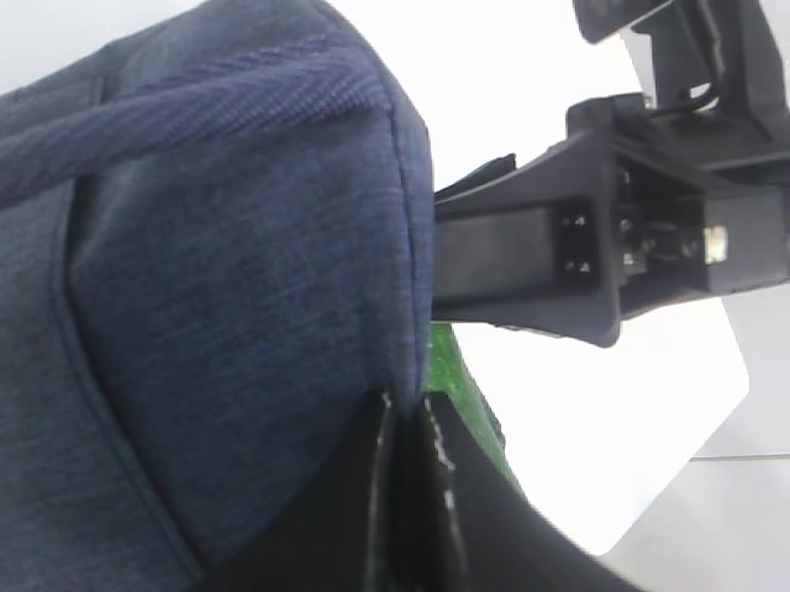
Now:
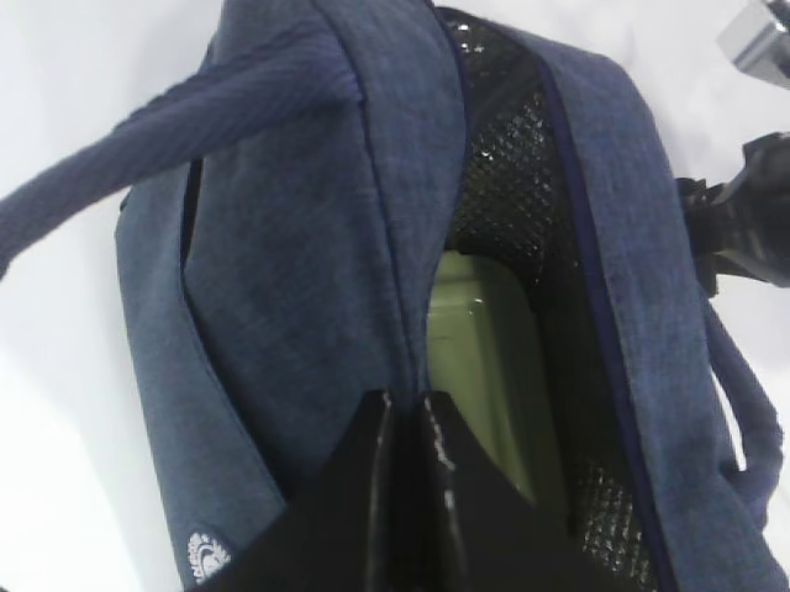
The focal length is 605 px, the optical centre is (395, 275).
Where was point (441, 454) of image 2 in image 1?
on the gripper
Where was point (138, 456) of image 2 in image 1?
out of view
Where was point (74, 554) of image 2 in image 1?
out of view
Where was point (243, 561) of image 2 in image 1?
on the gripper
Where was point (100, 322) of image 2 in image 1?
out of view
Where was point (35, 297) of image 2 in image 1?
out of view
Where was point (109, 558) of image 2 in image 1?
out of view
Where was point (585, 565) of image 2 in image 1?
on the gripper
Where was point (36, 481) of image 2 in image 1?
out of view
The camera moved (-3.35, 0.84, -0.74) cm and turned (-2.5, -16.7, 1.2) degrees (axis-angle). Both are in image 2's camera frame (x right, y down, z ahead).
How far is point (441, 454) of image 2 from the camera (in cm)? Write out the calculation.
In image 1: it moves with the camera, so can't triangulate
Depth by eye ~ 9.5 cm
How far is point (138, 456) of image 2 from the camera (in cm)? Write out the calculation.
In image 1: out of view, so can't triangulate
Depth by eye ~ 21.5 cm
